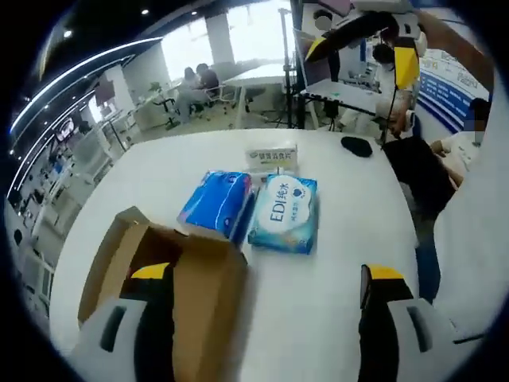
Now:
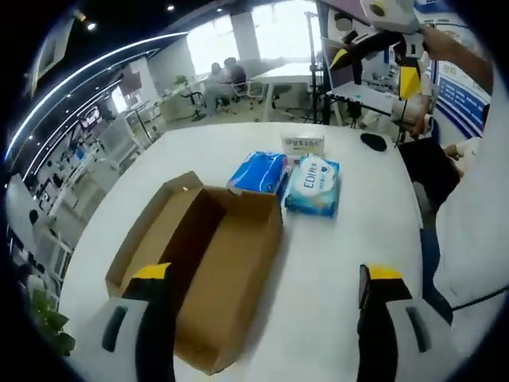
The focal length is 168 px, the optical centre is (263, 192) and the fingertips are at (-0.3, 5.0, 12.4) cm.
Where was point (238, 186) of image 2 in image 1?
[190, 221]
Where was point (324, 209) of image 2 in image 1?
[299, 247]
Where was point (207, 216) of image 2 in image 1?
[163, 254]
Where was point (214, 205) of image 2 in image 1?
[167, 244]
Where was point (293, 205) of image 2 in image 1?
[257, 242]
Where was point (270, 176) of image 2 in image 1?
[227, 206]
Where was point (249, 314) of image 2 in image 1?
[217, 363]
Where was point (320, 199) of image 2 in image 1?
[292, 235]
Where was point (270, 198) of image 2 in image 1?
[223, 244]
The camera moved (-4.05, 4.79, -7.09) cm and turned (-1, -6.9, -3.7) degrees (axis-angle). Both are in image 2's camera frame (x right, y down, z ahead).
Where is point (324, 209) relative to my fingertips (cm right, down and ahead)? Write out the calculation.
In image 1: (299, 247)
Lens distortion: small
With the camera's turn undone = (299, 247) rotated by (1, 6.9, 3.7) degrees = (317, 248)
Disparity in y = 248 - 209 = 39 px
Pixels from centre = 248 - 192 = 56 px
Depth = (focal length * move down - pixels from centre * move ahead) / disparity = (168 * 4.79 - 56 * (-7.09)) / 39 = (804.72 - (-397.04)) / 39 = 1201.76 / 39 = 30.8 cm
Right of the camera ≈ 11.9 cm
Down from the camera ≈ 3.3 cm
From the fingertips = (right, down, depth) - fingertips = (11.9, 3.3, 30.8) - (-0.3, 5.0, 12.4) = (12.2, -1.7, 18.4) cm
Between the fingers? no
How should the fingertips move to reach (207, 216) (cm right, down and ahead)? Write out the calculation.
In image 1: (163, 254)
Lens distortion: too large to triangulate
Depth by eye ≈ 33.0 cm
Right of the camera ≈ -11.4 cm
Down from the camera ≈ 4.8 cm
From the fingertips = (right, down, depth) - fingertips = (-11.4, 4.8, 33.0) - (-0.3, 5.0, 12.4) = (-11.1, -0.2, 20.6) cm
Between the fingers? no
